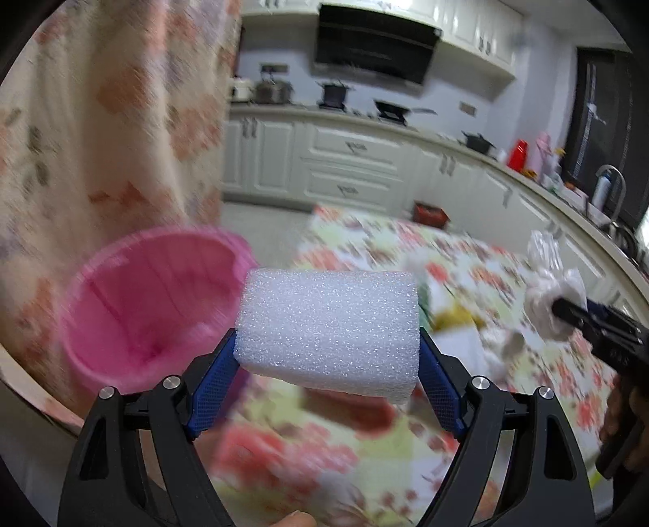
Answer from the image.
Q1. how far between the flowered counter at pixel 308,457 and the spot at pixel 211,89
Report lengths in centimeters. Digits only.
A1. 63.5

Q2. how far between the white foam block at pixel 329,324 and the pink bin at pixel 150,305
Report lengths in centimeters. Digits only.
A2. 35.4

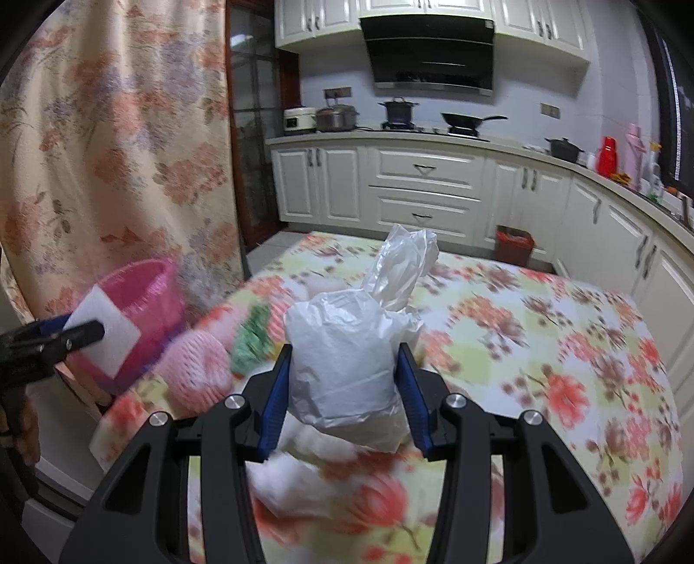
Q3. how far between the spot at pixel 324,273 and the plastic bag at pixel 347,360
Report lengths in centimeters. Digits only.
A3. 37.1

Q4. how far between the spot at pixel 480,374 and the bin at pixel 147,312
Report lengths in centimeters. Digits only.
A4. 42.6

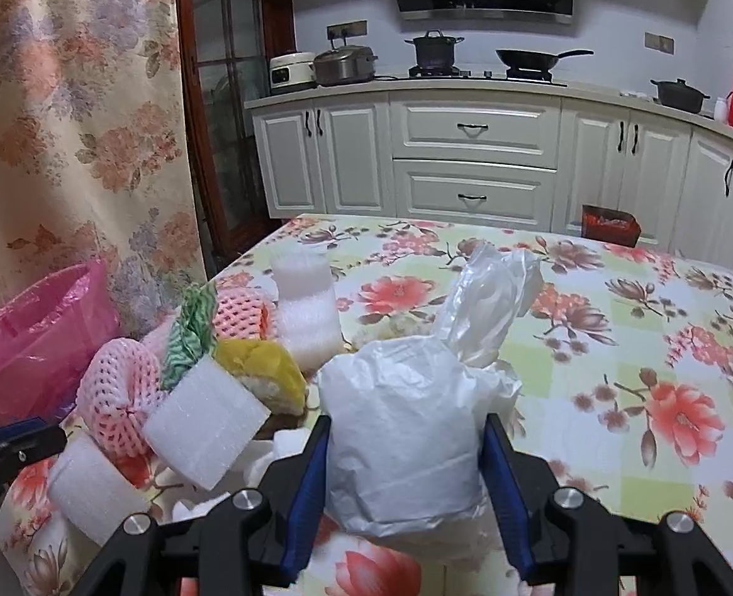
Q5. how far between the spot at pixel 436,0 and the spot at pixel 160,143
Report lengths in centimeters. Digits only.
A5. 170.1

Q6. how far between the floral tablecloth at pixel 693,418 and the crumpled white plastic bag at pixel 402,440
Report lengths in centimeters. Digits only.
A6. 26.0

